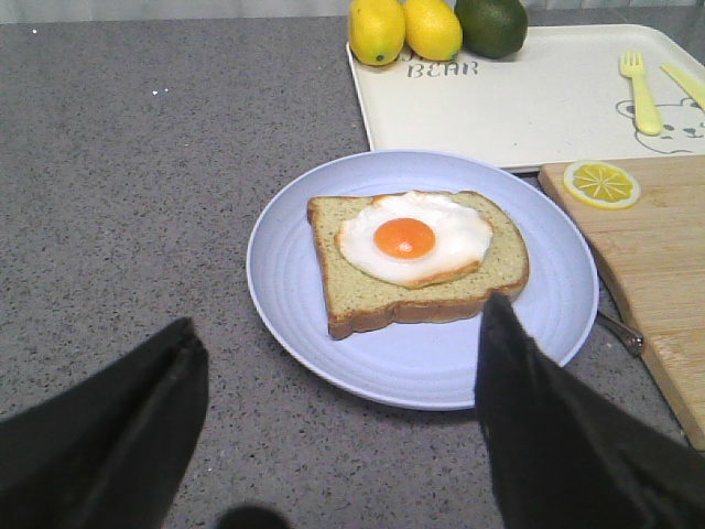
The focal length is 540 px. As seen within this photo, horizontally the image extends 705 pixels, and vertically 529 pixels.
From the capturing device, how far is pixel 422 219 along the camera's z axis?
1.227ft

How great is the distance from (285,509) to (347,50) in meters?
0.488

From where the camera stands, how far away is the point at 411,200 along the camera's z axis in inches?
15.46

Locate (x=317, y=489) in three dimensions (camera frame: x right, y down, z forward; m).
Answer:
(-0.018, 0.127, 0.277)

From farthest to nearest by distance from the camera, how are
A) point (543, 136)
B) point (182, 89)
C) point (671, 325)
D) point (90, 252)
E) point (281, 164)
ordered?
point (182, 89), point (543, 136), point (281, 164), point (90, 252), point (671, 325)

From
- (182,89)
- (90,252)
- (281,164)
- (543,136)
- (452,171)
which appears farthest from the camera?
(182,89)

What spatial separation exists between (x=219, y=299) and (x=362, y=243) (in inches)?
4.09

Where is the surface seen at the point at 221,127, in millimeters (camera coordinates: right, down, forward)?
(-124, -107, 513)

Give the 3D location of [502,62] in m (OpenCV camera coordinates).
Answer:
(0.168, -0.199, 0.610)

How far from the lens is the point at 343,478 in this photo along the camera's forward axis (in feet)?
0.923

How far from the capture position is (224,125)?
0.516 metres

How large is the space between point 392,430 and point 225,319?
0.129 m

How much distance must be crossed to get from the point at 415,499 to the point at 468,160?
0.256 meters

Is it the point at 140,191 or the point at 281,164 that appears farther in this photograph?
the point at 281,164

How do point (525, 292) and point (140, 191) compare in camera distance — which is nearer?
point (525, 292)

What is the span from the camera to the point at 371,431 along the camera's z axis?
0.985 feet

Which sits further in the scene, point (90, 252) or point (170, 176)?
point (170, 176)

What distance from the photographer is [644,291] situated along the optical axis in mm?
354

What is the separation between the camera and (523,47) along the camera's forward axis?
0.635 meters

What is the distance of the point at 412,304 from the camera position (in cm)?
33.7

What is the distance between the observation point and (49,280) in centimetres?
37.2

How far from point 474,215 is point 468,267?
48 mm

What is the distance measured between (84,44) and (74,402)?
0.662 meters
